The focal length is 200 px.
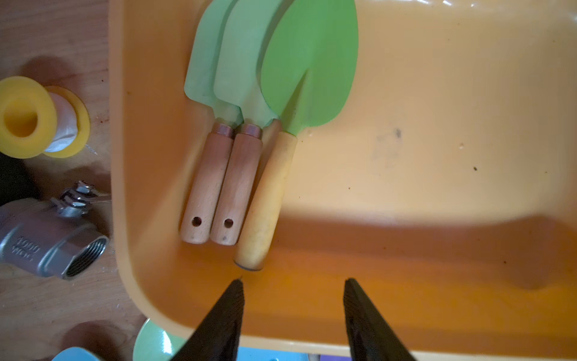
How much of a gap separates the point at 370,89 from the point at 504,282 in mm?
201

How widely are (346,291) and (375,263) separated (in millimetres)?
113

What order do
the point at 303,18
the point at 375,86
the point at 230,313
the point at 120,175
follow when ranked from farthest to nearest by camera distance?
1. the point at 375,86
2. the point at 303,18
3. the point at 120,175
4. the point at 230,313

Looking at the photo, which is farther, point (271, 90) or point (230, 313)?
point (271, 90)

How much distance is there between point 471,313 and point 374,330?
148mm

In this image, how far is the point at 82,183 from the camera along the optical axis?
171mm

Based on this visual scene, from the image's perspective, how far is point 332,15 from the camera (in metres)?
0.148

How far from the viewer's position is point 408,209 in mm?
181

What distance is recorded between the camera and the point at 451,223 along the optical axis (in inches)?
7.21

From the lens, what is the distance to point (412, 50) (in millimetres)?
167

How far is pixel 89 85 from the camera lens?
0.174 m

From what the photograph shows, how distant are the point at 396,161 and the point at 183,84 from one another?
0.180 metres

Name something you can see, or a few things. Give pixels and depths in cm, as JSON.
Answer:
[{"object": "shovel", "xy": [268, 193], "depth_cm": 15.0}, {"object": "box", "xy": [437, 94], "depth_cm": 17.1}]

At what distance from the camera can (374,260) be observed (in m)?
0.183

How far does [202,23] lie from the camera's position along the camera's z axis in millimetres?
145

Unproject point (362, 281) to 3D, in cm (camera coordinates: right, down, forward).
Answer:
(5.9, 8.3, 16.7)

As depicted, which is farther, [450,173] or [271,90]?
[450,173]

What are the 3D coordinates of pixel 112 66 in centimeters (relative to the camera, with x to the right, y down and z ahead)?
(-9.1, -5.1, 10.2)
